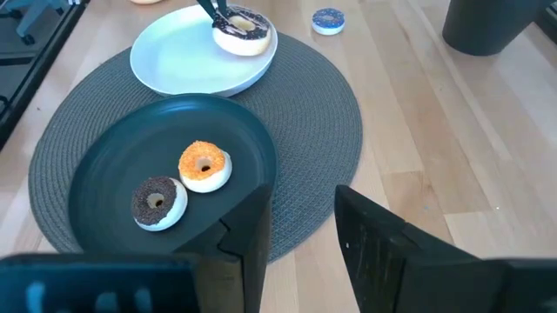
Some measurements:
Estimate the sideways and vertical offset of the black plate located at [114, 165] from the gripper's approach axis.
7.0 in left, 2.1 in down
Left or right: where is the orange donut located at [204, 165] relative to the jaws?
left
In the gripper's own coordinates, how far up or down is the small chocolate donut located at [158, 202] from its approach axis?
2.8 in down
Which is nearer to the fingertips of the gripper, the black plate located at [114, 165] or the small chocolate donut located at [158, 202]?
the small chocolate donut
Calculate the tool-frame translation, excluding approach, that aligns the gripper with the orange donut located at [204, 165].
3.2 in left, 1.9 in down
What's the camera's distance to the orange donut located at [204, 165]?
approx. 10.7 in
